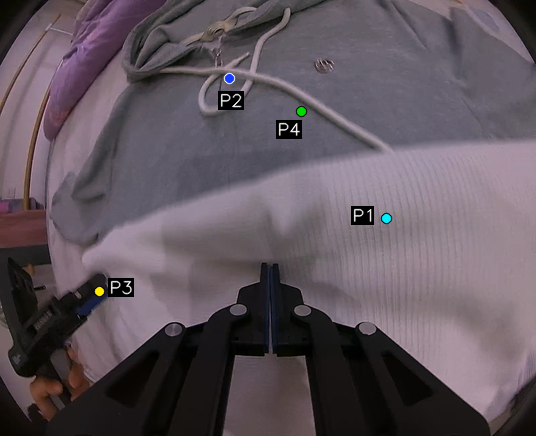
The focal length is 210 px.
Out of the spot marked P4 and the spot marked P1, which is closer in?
The spot marked P1

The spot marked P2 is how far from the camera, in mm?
About 147 mm

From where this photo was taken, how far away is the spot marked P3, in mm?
About 129 mm

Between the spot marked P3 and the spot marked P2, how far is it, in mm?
About 218 mm

